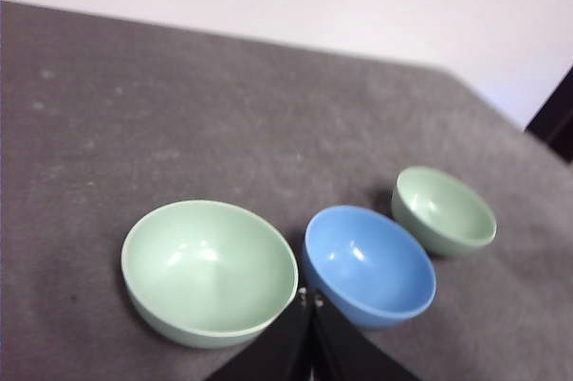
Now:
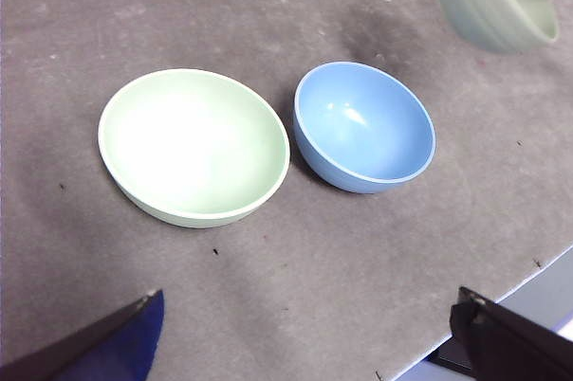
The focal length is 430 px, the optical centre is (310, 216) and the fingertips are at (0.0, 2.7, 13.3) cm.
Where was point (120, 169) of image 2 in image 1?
[136, 284]
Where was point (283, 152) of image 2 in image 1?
[292, 278]
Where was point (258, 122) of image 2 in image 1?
[270, 251]
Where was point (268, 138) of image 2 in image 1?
[278, 266]
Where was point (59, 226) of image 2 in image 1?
[62, 337]
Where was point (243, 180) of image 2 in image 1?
[250, 303]
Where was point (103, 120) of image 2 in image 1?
[128, 239]
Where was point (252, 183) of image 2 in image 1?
[259, 306]
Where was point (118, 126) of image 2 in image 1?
[140, 245]
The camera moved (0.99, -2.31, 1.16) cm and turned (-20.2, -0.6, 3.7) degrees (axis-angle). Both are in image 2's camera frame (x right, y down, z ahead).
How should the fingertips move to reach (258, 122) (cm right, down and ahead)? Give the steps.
In image 1: (270, 251)
Lens distortion: small
Corrected for the turn = (270, 251) rotated by (20.2, 0.6, -3.7) degrees = (271, 99)
Disparity in y = 99 - 122 = -23 px
Pixels from centre = 99 - 216 = -117 px
Depth = (focal length * move down - pixels from centre * move ahead) / disparity = (430 * (-2.31) - (-117) * 1.16) / (-23) = (-993.3 - (-135.72)) / (-23) = -857.58 / (-23) = 37.3 cm
Right of the camera = (x - centre x) * depth / focal length = (258 - 310) * 37.3 / 430 = -4.5 cm
Down from the camera = (y - centre y) * depth / focal length = (122 - 216) * 37.3 / 430 = -8.2 cm
Offset = (right, down, depth) - fingertips = (-4.5, -8.2, 37.3) - (0.0, 2.7, 13.3) = (-4.5, -10.9, 24.0) cm
Between the fingers? no
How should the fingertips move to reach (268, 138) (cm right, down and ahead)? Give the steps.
In image 1: (278, 266)
Lens distortion: small
Corrected for the turn = (278, 266) rotated by (20.2, 0.6, -3.7) degrees = (280, 114)
Disparity in y = 114 - 138 = -24 px
Pixels from centre = 114 - 216 = -102 px
Depth = (focal length * move down - pixels from centre * move ahead) / disparity = (430 * (-2.31) - (-102) * 1.16) / (-24) = (-993.3 - (-118.32)) / (-24) = -874.98 / (-24) = 36.5 cm
Right of the camera = (x - centre x) * depth / focal length = (268 - 310) * 36.5 / 430 = -3.6 cm
Down from the camera = (y - centre y) * depth / focal length = (138 - 216) * 36.5 / 430 = -6.6 cm
Offset = (right, down, depth) - fingertips = (-3.6, -6.6, 36.5) - (0.0, 2.7, 13.3) = (-3.6, -9.3, 23.2) cm
Between the fingers? no
